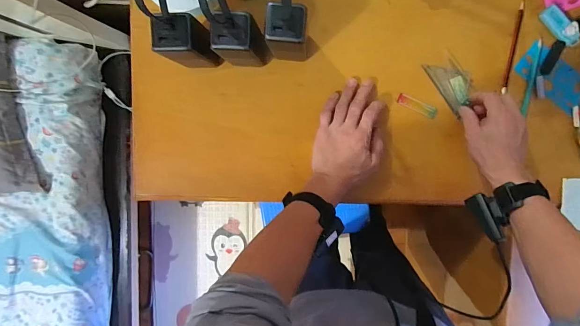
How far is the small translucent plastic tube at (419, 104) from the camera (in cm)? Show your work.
Endpoints: (397, 96), (436, 115)
Actual size ≈ 7.3 cm
Size in the image = √((436 − 397)² + (115 − 96)²) = 43 px
Focal length ≈ 330 px
Distance = focal length × actual size / size in the image = 330 × 7.3 / 43 = 56.0 cm
